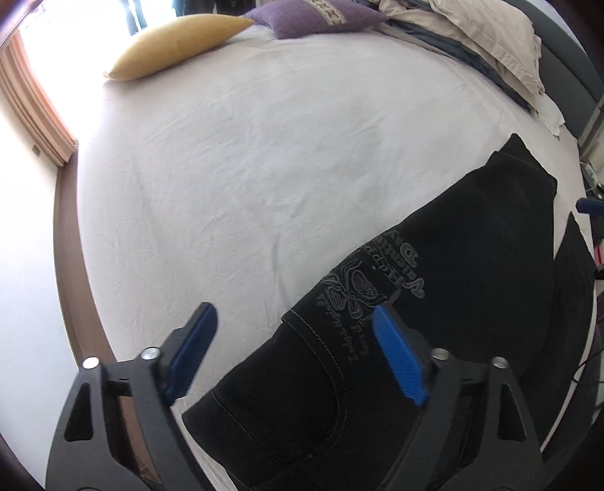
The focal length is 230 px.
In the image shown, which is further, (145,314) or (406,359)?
(145,314)

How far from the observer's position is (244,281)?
205 mm

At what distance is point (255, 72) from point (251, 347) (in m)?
0.429

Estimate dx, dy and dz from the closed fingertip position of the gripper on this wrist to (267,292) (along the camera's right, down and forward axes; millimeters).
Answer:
(-24, 10, 73)

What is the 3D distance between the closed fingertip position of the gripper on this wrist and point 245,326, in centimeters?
8.2

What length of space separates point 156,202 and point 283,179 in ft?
0.490

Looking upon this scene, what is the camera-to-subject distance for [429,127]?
332mm

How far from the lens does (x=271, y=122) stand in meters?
0.288

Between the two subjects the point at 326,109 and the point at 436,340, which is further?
the point at 326,109

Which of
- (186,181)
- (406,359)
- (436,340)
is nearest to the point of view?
(406,359)

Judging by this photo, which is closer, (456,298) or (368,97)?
(456,298)

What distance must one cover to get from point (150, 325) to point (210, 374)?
7.3 centimetres

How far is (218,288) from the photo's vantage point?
0.200m

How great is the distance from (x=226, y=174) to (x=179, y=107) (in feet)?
0.605

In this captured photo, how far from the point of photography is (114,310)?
0.179 metres

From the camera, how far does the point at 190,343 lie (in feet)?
0.265

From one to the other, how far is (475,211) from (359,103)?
24.5 cm

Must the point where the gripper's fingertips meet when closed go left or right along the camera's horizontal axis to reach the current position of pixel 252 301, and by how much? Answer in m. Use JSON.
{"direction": "left", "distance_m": 0.037}

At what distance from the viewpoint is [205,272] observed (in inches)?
8.06

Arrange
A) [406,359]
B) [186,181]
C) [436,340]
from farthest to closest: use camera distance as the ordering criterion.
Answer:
[186,181]
[436,340]
[406,359]

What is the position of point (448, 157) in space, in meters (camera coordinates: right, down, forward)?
(0.256, -0.141, 0.305)

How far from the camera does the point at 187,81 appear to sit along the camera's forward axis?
0.329 metres

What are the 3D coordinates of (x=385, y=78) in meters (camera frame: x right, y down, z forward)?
(0.191, -0.344, 0.371)

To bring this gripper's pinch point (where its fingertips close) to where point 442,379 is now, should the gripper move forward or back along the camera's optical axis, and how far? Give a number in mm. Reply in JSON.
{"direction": "back", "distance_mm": 75}

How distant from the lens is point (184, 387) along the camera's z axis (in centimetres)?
6.8

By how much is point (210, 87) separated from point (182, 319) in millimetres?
366

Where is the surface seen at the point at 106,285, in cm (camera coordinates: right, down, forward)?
(-20.4, 4.7, 18.7)
